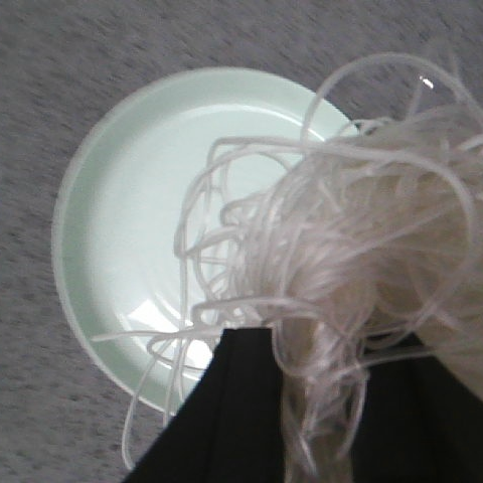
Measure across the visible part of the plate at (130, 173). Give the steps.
Physical span ≈ 17.1 cm
Edge pixels: (71, 325), (235, 68)
Apparent span = sqrt((235 - 71)^2 + (325 - 68)^2) = 305 px
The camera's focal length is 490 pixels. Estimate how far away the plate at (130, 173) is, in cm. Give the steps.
Distance = focal length * physical span / apparent span = 490 * 17.1 / 305 = 27.5 cm
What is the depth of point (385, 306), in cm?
12.2
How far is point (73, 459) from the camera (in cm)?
26.9
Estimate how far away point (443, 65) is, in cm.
30.2
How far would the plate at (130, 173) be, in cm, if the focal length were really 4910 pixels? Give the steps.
Distance = focal length * physical span / apparent span = 4910 * 17.1 / 305 = 275.3 cm
